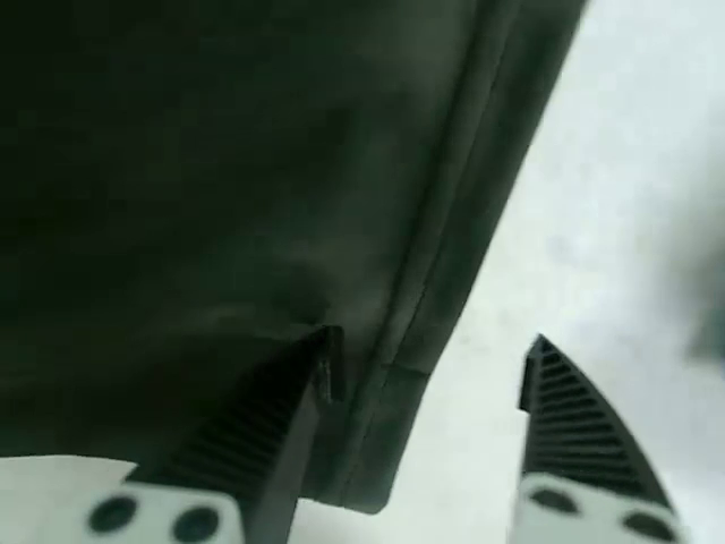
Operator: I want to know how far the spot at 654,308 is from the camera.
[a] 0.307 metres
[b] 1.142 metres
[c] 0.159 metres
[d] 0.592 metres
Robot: c
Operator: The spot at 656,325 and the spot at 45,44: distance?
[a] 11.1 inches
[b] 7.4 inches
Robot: b
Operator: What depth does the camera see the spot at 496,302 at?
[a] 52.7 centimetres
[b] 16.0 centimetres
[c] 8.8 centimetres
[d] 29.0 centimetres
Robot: b
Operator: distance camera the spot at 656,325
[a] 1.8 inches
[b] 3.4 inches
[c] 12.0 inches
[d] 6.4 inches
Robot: d
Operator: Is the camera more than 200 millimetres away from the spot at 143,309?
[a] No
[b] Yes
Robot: a
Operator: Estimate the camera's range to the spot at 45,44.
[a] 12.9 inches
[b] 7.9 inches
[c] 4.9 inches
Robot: c
